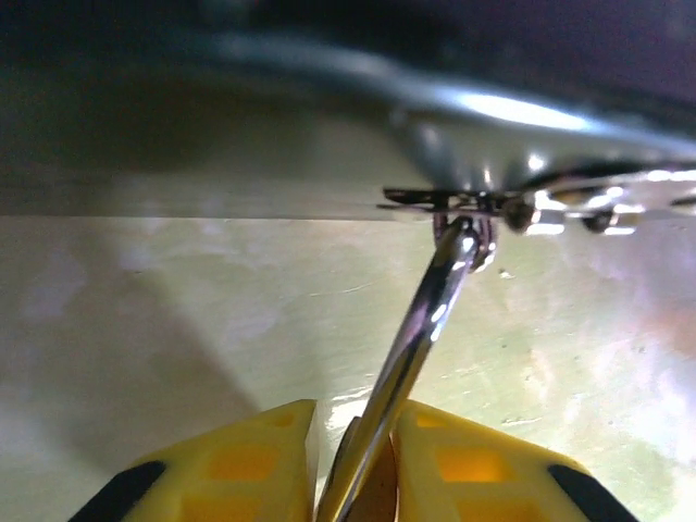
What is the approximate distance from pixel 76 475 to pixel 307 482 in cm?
4.7

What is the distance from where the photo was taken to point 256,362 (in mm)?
98

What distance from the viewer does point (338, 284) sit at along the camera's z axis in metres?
0.11

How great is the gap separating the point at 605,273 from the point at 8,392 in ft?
0.58

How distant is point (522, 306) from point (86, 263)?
0.397 feet

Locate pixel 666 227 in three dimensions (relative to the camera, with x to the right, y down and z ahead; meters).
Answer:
(0.131, -0.014, 0.174)

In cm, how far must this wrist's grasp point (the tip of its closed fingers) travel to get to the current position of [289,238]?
3.9

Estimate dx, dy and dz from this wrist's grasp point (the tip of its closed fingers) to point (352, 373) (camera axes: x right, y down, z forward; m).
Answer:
(0.000, -0.001, 0.014)

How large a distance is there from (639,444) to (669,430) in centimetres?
2.1

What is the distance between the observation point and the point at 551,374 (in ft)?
0.47

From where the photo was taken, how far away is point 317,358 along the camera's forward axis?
10.5cm

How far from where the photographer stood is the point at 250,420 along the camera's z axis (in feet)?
0.26

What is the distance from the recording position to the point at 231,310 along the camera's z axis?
0.10 metres

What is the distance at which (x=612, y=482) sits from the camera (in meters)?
0.16

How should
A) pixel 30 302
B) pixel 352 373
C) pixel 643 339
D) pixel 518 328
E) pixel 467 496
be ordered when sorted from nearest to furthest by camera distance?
1. pixel 467 496
2. pixel 30 302
3. pixel 352 373
4. pixel 518 328
5. pixel 643 339

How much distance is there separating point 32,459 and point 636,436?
0.20 m

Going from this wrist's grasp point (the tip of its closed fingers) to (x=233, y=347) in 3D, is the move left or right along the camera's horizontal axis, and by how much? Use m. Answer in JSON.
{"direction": "left", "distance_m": 0.027}

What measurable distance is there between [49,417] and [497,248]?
0.12 m

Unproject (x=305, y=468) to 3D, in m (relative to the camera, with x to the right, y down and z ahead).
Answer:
(-0.007, 0.033, 0.067)

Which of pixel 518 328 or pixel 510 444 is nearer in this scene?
pixel 510 444

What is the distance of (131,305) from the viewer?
8.6cm

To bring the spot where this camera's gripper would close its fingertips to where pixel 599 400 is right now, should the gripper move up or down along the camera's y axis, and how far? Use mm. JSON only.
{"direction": "down", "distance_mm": 22}

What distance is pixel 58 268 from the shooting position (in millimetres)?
81

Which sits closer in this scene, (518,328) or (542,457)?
(542,457)

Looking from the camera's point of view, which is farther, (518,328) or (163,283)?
(518,328)

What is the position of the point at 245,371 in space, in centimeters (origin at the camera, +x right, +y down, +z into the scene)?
(-2.3, 2.5, 9.7)

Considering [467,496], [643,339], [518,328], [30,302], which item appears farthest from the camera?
[643,339]
